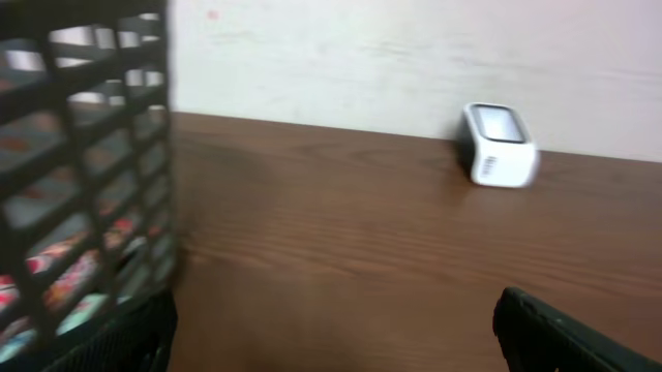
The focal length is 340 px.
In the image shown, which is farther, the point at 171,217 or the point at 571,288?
the point at 571,288

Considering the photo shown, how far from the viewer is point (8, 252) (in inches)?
4.32

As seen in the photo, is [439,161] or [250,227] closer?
[250,227]

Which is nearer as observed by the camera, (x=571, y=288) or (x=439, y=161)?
(x=571, y=288)

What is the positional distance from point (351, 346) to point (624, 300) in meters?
0.282

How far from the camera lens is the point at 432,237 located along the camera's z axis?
1.248 ft

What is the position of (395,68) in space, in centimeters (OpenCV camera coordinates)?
(10.3, -19.5, 55.6)

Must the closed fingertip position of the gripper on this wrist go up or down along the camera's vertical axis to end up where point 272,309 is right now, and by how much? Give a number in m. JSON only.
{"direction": "down", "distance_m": 0.070}

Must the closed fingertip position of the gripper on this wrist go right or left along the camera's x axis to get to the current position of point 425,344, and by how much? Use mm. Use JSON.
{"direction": "right", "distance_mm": 75}

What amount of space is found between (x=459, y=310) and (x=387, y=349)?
8.2cm

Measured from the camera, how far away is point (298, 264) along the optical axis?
32.7 centimetres

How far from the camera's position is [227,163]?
0.467m

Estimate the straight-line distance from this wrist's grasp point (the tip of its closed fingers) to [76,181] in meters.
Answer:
0.119

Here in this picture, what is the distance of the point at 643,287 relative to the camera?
1.136ft

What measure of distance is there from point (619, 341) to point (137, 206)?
0.393 m

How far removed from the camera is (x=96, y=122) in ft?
0.465

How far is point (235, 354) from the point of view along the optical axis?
0.807 feet

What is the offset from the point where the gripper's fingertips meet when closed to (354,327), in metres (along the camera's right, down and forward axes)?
(0.018, 0.082, 0.181)

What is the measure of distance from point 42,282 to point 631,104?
0.809 metres

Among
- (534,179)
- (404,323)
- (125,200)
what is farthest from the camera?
(534,179)

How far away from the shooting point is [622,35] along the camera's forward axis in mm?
529

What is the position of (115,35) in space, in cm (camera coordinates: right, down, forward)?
(-9.3, -6.4, 14.2)

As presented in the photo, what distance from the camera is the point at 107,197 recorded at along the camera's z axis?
0.160 meters

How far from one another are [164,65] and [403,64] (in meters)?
0.444

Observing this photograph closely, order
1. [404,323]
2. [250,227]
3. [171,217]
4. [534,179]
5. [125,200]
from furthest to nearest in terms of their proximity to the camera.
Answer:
[534,179] → [250,227] → [404,323] → [171,217] → [125,200]

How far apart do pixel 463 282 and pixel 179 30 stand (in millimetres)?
540

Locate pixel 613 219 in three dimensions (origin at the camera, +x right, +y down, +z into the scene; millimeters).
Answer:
(380, 45, 450)
